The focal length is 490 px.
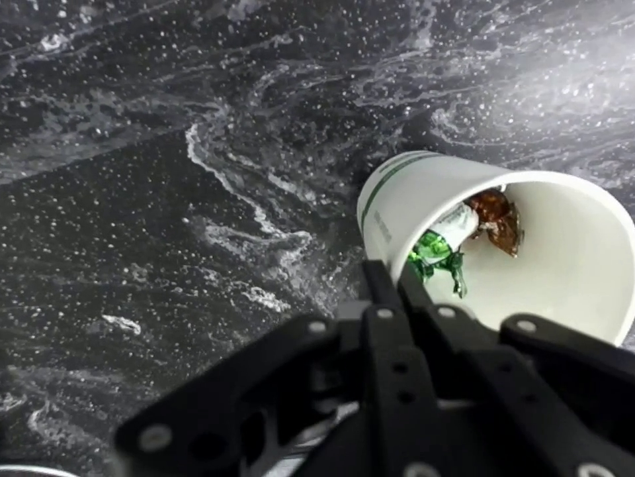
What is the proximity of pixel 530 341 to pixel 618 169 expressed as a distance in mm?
195

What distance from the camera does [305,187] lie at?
25.5 cm

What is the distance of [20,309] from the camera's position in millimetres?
275

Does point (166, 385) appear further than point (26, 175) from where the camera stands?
Yes

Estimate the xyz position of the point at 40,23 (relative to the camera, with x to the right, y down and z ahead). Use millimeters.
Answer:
(-120, -93, 206)

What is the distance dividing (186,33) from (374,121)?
9.6 cm

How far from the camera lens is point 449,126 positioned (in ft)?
0.807

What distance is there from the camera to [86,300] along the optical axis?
0.276 meters

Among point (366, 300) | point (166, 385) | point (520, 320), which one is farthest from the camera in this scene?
point (166, 385)

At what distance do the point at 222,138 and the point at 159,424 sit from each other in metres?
0.173

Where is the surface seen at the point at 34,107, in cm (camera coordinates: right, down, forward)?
(-13.3, -6.1, 22.2)

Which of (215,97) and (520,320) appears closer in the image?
(520,320)

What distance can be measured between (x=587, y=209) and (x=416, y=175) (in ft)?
0.197

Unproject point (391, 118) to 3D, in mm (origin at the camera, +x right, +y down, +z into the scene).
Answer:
(36, -59, 241)

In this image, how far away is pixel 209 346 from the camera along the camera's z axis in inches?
11.85

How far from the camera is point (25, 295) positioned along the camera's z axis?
0.271 metres

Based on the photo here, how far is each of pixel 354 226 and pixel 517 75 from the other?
0.356 feet

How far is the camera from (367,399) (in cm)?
9.3

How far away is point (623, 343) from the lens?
0.332 metres

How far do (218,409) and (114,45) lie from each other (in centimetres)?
18.4

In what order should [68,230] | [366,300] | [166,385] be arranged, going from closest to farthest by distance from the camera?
[366,300]
[68,230]
[166,385]

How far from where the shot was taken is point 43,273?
0.869 feet
